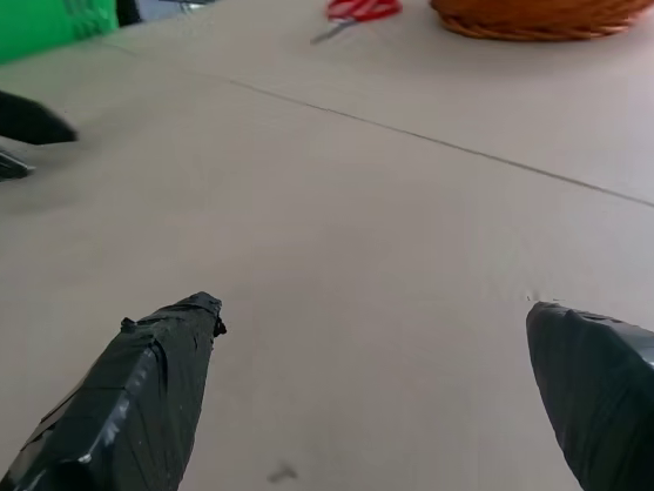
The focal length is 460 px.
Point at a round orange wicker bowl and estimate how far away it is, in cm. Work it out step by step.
Location: (511, 20)
Endpoints: (442, 20), (634, 20)
Span in pixels = 634 - 442 = 192 px
Real span: about 16.5 cm
Depth = focal length * real span / span in pixels = 460 * 16.5 / 192 = 39.5 cm
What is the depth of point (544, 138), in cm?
27.1
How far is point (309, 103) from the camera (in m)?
0.343
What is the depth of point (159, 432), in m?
0.070
